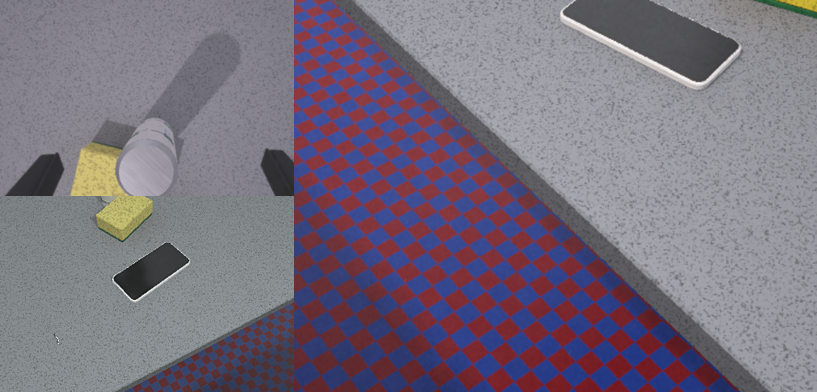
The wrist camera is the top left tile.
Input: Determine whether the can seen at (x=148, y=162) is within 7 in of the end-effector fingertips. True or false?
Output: True.
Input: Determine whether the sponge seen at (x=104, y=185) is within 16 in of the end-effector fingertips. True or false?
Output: True.
